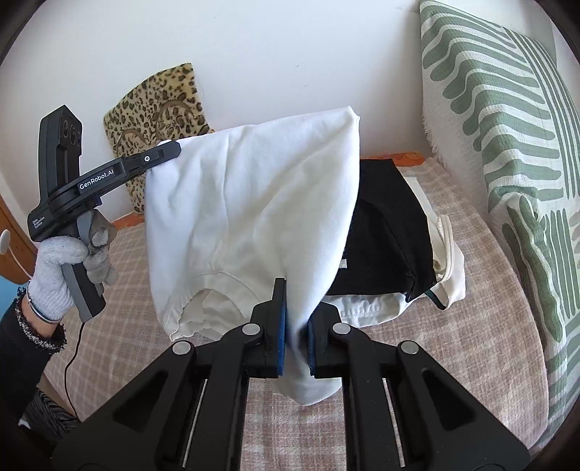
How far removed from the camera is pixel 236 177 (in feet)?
0.598

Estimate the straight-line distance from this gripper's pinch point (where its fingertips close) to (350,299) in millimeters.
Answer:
112

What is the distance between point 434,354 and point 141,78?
2.662 ft

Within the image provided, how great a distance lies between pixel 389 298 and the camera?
0.209 metres

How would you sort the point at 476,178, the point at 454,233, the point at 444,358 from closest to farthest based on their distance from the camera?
the point at 444,358, the point at 454,233, the point at 476,178

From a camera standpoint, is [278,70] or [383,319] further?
[278,70]

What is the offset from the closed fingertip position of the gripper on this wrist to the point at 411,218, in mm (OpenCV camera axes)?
(125, -48, 81)

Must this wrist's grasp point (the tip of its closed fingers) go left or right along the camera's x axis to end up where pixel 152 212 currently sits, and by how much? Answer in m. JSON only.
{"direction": "left", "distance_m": 0.137}

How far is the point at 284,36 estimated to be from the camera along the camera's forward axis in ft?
1.243

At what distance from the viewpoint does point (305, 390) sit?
101 millimetres

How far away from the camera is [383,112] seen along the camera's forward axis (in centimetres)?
50.1

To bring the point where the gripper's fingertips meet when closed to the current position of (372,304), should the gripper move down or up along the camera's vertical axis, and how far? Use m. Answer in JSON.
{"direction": "down", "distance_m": 0.041}

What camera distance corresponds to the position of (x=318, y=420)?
159 millimetres

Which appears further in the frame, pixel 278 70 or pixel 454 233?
pixel 278 70

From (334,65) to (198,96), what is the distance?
33.4 cm

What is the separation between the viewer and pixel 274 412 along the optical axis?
174 mm

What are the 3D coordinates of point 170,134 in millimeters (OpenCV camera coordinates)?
(-300, -235, 466)

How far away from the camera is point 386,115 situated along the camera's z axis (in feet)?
1.656

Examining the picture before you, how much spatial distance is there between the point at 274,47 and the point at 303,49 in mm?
67

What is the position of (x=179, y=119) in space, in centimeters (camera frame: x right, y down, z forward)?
(-26.5, -26.2, 44.3)

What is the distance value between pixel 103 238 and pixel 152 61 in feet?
1.753

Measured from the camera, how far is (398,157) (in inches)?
18.39

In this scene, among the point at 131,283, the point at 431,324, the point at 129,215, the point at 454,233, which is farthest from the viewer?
the point at 129,215

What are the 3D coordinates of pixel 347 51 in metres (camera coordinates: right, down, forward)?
(0.137, -0.426, 0.400)

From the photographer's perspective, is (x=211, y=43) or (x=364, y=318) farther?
(x=211, y=43)

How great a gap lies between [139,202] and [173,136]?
253 millimetres

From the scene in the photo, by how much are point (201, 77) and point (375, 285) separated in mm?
582
